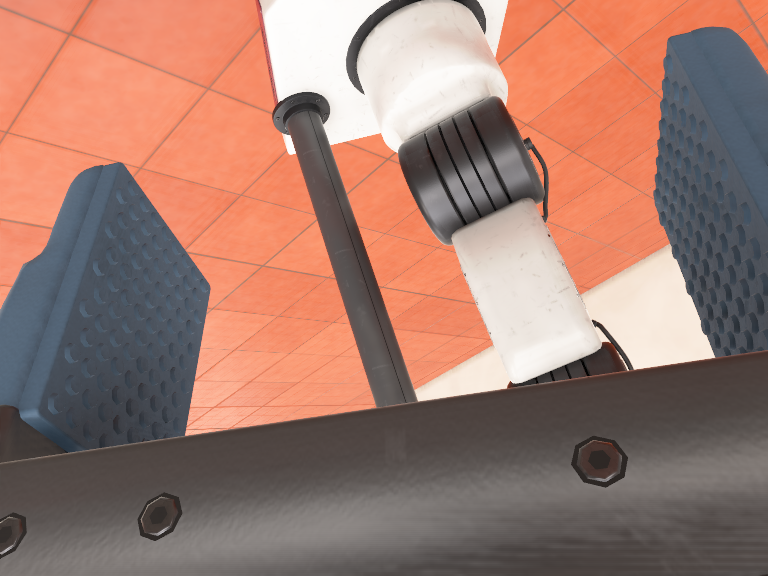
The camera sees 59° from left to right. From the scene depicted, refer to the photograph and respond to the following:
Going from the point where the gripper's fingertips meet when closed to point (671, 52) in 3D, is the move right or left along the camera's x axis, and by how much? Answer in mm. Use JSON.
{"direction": "right", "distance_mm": 42}

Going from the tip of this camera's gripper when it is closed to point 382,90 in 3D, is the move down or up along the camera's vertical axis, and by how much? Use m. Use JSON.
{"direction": "up", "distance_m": 0.242}

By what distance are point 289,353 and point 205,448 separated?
12.474 feet

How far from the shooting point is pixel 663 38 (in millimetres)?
2318

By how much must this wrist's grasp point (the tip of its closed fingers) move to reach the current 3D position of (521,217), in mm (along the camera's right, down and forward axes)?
(164, -65, 696)

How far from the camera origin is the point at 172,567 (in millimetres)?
65

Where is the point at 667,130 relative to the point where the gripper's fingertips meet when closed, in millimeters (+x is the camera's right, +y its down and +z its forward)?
(44, -6, -16)

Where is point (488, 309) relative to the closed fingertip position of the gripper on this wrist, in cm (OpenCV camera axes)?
(12.1, 4.6, 67.9)

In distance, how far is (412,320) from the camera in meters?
3.958

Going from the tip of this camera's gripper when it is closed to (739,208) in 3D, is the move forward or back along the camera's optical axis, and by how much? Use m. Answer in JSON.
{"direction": "back", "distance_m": 0.043}

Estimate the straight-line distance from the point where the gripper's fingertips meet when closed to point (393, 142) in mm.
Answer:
849

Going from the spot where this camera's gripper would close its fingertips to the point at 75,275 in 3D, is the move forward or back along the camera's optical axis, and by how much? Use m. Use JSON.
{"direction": "back", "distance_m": 0.023}

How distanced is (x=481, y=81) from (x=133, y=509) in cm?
87.0

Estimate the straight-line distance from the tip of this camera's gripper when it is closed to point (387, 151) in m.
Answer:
2.322

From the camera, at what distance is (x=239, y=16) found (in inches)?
67.09

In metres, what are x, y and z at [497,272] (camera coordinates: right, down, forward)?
(0.135, -0.018, 0.812)

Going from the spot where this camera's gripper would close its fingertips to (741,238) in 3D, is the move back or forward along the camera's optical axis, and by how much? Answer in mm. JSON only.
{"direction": "back", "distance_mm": 41}

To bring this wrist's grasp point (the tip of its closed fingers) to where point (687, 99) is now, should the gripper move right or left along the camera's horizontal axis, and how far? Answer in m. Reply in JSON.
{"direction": "right", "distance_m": 0.042}

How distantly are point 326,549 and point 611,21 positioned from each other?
7.812 feet

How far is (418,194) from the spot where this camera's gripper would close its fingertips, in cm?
72.2
